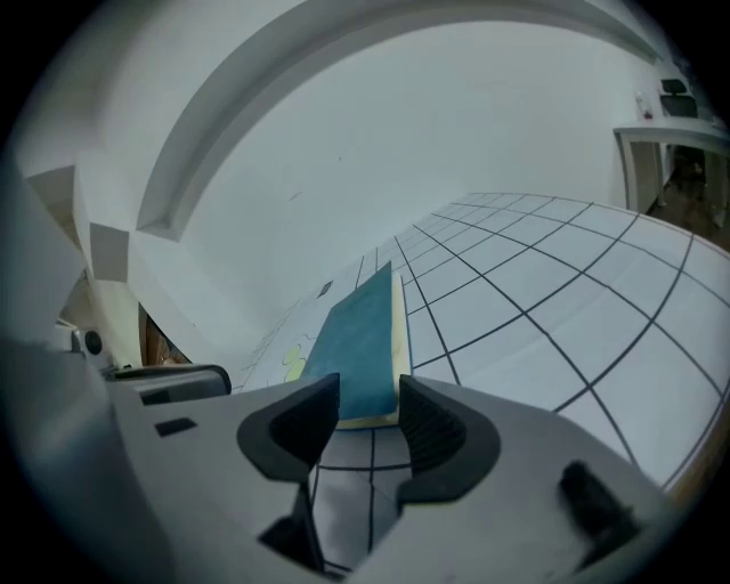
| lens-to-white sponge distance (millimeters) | Not in the image |
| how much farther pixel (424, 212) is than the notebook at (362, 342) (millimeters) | 333 |
